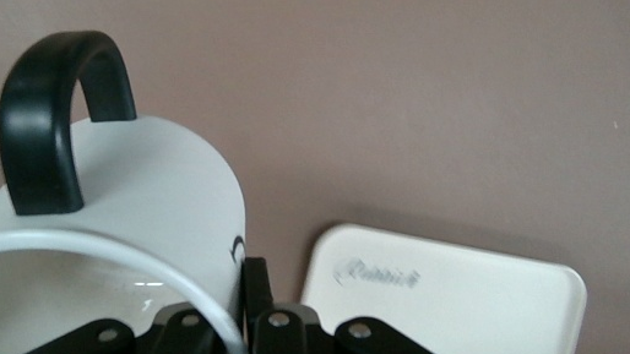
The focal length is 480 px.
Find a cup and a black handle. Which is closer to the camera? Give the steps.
Cup: at (44, 262), depth ~ 18.2 cm
Black handle: at (34, 113), depth ~ 10.2 cm
Depths: 10.2 < 18.2
Closer: black handle
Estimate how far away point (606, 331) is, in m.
0.52
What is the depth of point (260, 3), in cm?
44.7
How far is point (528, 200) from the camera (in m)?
0.50
